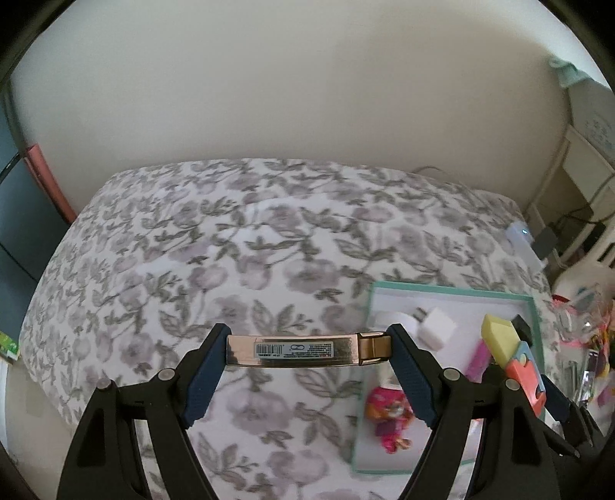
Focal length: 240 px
Query: So which is further, the gold bar-shaped clip located at (303, 349) or the point located at (435, 326)?
Result: The point located at (435, 326).
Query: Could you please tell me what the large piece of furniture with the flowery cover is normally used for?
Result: Sleeping or resting on
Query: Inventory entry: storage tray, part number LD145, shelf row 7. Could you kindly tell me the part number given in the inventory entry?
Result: The part number is LD145.
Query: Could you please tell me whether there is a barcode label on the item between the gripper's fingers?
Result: Yes, there is.
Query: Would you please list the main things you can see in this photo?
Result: I can see a bed with a floral cover, a copper-coloured bar held by a black gripper, a white tray with a teal rim holding small items, and some clutter on the right.
